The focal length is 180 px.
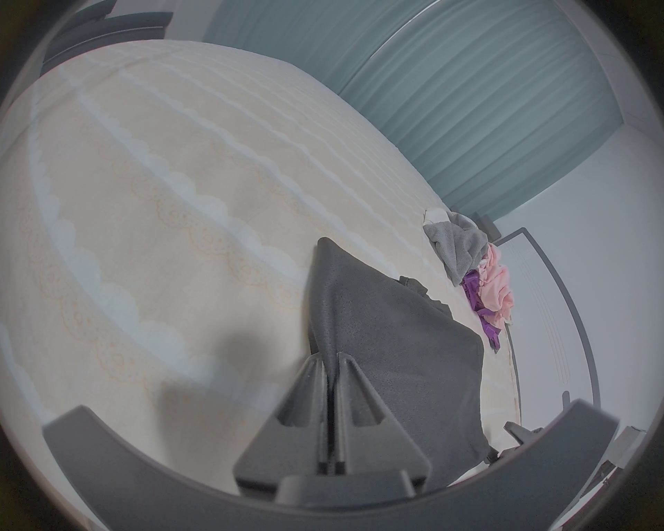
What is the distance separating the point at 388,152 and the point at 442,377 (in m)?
0.715

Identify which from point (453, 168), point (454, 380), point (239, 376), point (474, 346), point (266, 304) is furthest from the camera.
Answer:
point (453, 168)

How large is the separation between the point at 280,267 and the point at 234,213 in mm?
48

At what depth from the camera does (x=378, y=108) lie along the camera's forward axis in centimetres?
103.7

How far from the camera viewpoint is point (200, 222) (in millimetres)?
92

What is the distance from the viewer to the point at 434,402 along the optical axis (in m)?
0.126

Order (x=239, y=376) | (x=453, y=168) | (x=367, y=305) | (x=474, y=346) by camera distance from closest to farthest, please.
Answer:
(x=239, y=376)
(x=367, y=305)
(x=474, y=346)
(x=453, y=168)

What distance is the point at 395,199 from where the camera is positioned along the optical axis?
1.082 ft

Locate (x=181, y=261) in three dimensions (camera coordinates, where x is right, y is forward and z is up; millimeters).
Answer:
(-78, 77, 2)

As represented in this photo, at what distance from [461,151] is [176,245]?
1698 mm

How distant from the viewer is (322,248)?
0.440 feet

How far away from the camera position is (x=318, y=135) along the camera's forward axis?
0.843 ft

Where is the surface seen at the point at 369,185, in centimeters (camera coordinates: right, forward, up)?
(6.3, 27.6, 13.1)

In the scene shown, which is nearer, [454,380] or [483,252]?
[454,380]

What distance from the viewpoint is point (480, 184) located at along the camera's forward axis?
1.153m

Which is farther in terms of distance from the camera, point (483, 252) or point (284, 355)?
point (483, 252)

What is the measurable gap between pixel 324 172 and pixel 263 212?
0.118 m

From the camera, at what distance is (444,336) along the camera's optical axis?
0.174m

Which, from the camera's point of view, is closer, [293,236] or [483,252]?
[293,236]

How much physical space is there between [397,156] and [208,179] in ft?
2.728

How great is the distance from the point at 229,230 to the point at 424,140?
1.571m

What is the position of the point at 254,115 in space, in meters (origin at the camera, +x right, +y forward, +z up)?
(-0.099, 0.177, 0.193)

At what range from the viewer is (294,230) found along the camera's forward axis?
13.5 cm
